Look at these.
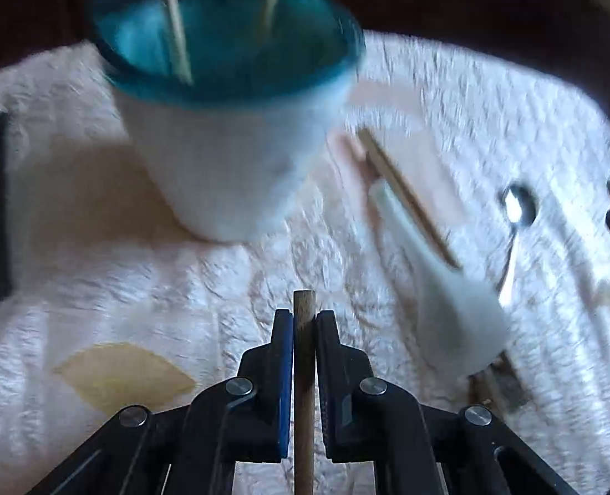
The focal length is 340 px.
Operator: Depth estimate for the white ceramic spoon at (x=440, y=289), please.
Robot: 19.1 centimetres
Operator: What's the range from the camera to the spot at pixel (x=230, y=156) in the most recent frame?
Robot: 12.5 centimetres
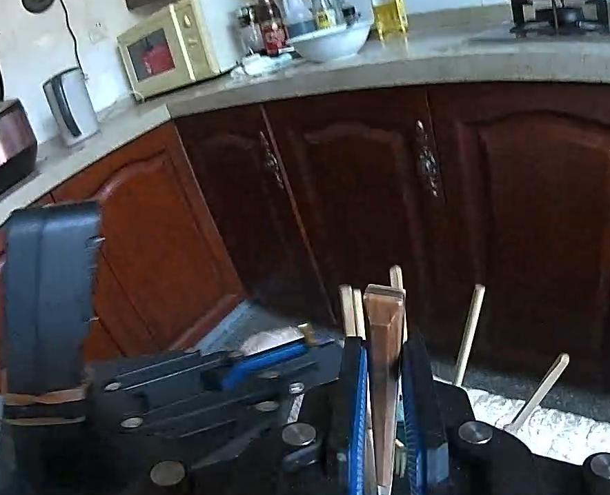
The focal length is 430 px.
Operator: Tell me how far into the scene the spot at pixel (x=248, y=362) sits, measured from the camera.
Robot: 19.9 centimetres
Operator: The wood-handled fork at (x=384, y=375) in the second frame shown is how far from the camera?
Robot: 11.0 centimetres
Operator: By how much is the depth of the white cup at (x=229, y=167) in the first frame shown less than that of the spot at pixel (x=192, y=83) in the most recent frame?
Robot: 117.1 centimetres
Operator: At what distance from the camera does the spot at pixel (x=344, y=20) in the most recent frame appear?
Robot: 107.4 centimetres
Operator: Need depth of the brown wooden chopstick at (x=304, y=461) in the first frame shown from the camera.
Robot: 10.5 centimetres
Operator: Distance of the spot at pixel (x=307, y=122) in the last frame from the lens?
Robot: 86.8 centimetres
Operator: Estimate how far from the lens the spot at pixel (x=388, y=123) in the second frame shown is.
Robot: 75.1 centimetres
